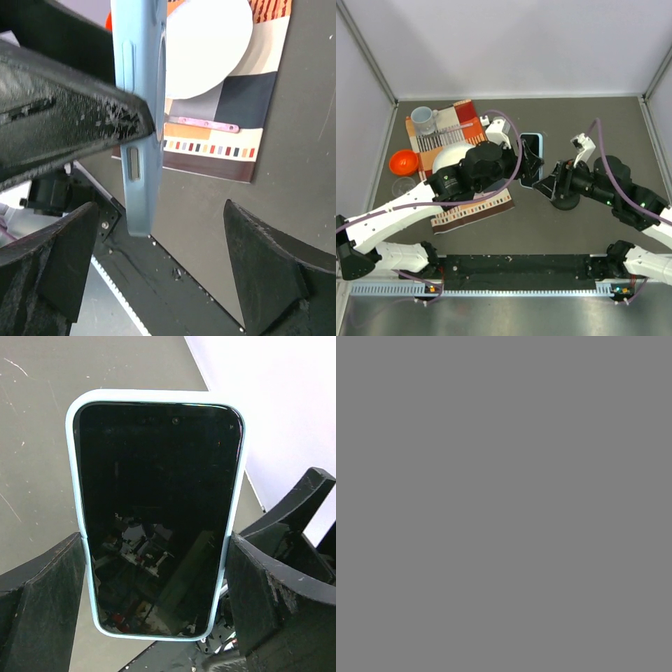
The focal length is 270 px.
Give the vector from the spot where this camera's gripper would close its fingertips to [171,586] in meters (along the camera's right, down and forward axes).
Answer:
(0.008, 0.026, 0.001)

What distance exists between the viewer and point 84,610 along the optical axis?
39.8 cm

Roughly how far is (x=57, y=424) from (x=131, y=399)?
0.394 m

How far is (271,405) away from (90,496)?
2.129 feet

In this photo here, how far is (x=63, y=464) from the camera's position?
43.5 centimetres

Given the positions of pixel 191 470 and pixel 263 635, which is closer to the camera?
pixel 263 635

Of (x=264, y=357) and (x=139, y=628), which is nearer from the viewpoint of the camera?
(x=139, y=628)

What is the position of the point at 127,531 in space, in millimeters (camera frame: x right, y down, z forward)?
(-20, 14, 134)

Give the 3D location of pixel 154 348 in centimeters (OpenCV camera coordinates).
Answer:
(-3.2, -35.8, 62.7)

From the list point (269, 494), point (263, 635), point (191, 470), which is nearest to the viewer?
point (263, 635)

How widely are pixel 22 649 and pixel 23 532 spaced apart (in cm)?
34.4

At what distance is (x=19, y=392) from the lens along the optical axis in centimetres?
42.2

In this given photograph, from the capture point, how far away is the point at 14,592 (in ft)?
0.230

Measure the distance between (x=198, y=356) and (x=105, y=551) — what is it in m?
0.718

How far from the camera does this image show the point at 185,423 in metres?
0.109

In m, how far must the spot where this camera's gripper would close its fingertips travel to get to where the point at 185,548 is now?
0.019

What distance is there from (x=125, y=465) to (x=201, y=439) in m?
0.034

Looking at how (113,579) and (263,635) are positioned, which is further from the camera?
(113,579)

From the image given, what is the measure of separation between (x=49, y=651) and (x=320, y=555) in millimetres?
190

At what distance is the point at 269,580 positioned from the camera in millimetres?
88

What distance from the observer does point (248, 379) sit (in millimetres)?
675

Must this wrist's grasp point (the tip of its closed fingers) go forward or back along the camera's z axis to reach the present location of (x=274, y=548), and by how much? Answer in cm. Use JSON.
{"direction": "forward", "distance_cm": 6.9}

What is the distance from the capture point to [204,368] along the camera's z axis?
71.8 centimetres

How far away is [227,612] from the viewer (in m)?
0.515

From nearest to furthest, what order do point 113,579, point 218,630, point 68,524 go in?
point 113,579 < point 68,524 < point 218,630

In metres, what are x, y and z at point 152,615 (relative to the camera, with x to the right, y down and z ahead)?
(-0.009, 0.066, 0.160)

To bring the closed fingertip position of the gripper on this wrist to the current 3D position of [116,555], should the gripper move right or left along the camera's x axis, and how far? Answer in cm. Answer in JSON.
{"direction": "left", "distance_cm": 2.0}
